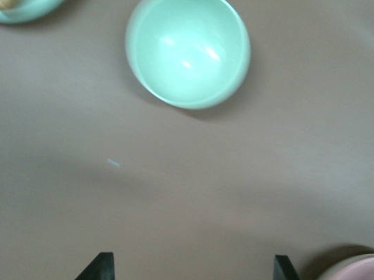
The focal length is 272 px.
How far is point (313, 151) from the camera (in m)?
0.380
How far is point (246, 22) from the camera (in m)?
0.359
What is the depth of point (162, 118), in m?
0.366
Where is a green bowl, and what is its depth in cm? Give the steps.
Location: (188, 48)
Edge pixels: (126, 53), (249, 53)
Span in pixels = 249 - 126 = 123 px
Actual span: about 14.3 cm
Distance from the camera = focal length * actual span / span in pixels = 272 * 14.3 / 123 = 31.6 cm
